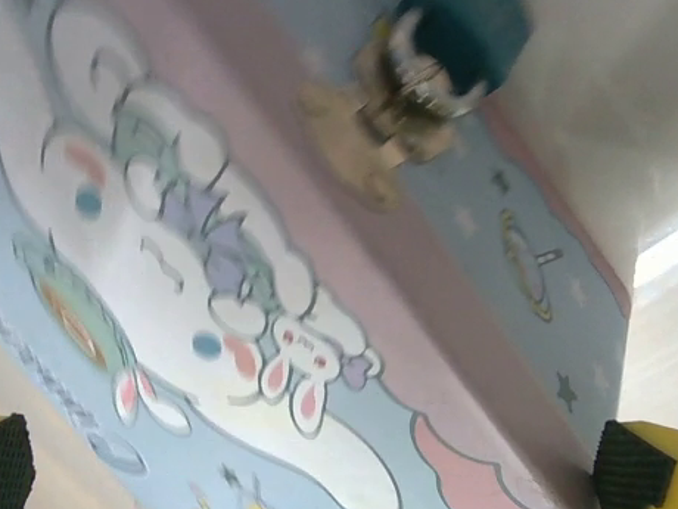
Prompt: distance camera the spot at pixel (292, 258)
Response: 0.082 m from the camera.

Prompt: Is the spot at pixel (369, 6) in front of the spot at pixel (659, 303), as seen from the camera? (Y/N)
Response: Y.

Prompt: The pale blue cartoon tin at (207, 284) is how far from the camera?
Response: Close to 0.091 m.

